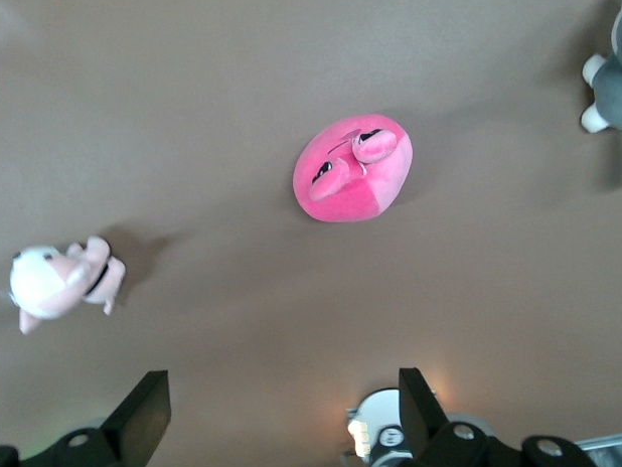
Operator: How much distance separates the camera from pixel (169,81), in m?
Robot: It's 0.646 m away.
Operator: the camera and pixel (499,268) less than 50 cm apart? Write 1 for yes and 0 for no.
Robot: 0
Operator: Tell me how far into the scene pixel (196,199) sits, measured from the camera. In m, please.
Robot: It's 0.703 m away.
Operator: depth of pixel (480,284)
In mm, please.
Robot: Estimated at 706 mm.
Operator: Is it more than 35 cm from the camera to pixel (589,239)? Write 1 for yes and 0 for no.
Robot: 1
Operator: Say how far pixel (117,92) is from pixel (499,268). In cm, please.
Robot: I get 73.4 cm.
